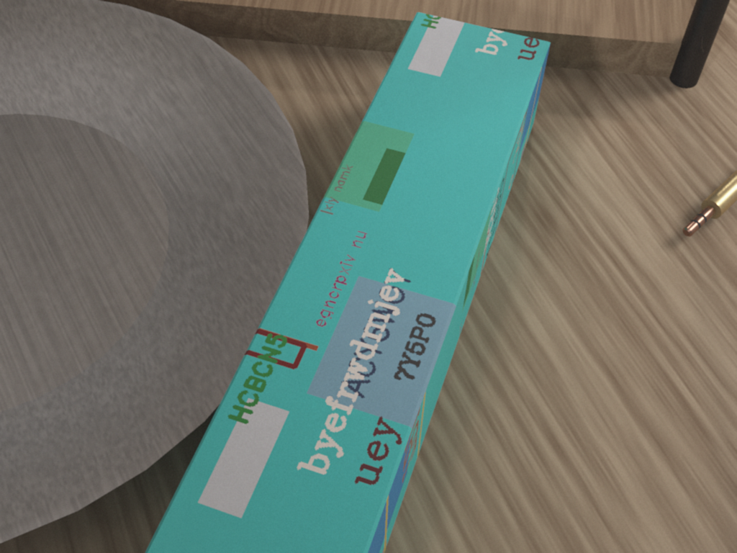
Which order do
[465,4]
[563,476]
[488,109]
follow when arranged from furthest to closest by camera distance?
[465,4] > [488,109] > [563,476]

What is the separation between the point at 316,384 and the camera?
0.710 ft

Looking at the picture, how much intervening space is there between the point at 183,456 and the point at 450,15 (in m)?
0.19

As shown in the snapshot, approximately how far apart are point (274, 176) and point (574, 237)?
98 millimetres

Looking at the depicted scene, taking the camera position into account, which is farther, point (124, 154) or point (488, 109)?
point (124, 154)

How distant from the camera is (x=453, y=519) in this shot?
23.6 cm

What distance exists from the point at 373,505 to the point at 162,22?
20.0 centimetres

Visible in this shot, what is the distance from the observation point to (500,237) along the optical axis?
29.0cm

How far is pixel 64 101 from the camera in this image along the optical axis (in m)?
0.32

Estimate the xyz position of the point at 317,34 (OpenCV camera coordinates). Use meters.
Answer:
(-0.019, -0.091, 0.339)

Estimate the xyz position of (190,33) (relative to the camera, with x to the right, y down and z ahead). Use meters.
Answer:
(-0.063, -0.085, 0.317)

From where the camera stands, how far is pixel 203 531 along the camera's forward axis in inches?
7.69

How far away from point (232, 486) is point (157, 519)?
0.04 m

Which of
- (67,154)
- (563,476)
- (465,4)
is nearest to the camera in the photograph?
(563,476)

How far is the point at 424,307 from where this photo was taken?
229 millimetres

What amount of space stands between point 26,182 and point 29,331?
59 millimetres

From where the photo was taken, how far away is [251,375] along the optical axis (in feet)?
0.71

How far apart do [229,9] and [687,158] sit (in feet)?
0.57

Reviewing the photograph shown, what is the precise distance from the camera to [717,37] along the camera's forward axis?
347 mm

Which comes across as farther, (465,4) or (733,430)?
(465,4)

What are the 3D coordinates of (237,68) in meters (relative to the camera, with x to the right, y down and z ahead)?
(-0.045, -0.071, 0.307)

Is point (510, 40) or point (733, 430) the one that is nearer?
point (733, 430)

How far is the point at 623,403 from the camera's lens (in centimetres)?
25.6
